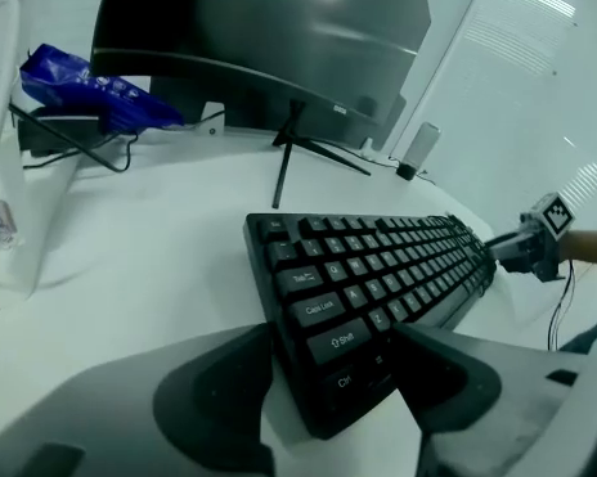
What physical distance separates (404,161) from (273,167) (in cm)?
51.2

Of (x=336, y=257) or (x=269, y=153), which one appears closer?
(x=336, y=257)

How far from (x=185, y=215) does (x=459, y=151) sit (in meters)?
1.09

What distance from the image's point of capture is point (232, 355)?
77 mm

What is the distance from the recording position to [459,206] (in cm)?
67.3

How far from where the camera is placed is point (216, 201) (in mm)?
194

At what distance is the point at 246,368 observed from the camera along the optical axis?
8.5 cm

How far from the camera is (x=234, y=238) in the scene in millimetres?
167

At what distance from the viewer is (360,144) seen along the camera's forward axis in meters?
0.64

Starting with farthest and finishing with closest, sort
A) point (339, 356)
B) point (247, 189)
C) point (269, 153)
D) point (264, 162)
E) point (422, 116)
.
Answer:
point (422, 116) > point (269, 153) > point (264, 162) > point (247, 189) > point (339, 356)

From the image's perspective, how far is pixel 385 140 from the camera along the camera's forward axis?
72.2 centimetres

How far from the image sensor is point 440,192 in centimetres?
70.4

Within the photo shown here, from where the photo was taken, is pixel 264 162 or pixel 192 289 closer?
pixel 192 289

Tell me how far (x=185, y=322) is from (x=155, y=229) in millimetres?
83

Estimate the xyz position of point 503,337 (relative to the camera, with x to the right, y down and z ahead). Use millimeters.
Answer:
(278, 146, 164)

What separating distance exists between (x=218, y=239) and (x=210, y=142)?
0.728 ft

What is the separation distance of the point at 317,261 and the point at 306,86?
0.21 meters

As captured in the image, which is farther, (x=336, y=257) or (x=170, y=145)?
(x=170, y=145)

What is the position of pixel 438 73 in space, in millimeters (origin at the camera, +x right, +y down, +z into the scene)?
(656, -829, 622)

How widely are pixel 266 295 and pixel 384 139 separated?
2.739ft

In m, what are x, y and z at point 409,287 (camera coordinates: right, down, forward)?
(0.083, 0.038, 0.130)

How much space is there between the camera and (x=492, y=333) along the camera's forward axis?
0.16m

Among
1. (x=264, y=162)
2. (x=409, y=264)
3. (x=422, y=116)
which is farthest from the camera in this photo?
(x=422, y=116)
